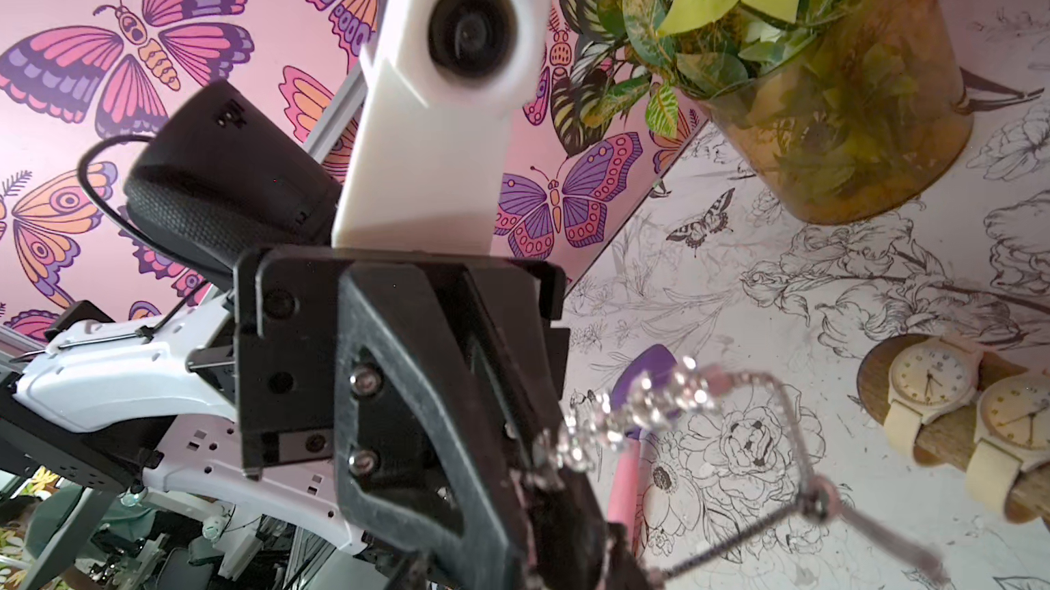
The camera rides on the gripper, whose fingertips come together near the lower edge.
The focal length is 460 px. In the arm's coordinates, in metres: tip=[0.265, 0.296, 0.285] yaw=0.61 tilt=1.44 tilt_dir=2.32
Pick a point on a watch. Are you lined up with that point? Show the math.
Watch: at (1037, 412)
Going straight down, the gripper lands at: (515, 577)
Offset right in the picture ≈ 0.113 m
Offset up in the picture ≈ 0.081 m
Picture right, in the arm's axes = (cos(yaw), sin(yaw)) = (cos(0.61), sin(0.61)) = (0.820, 0.573)
Picture up, in the arm's axes = (-sin(yaw), cos(yaw)) = (-0.573, 0.820)
Move = offset right × picture right + offset up × picture up = 0.113 × (0.820, 0.573) + 0.081 × (-0.573, 0.820) = (0.046, 0.131) m
Target = tip + move = (0.265, 0.296) + (0.046, 0.131) = (0.311, 0.427) m
Length of the move = √(0.046² + 0.131²) = 0.139 m
Lined up (within 0.02 m)? 0.139 ≥ 0.02, so no
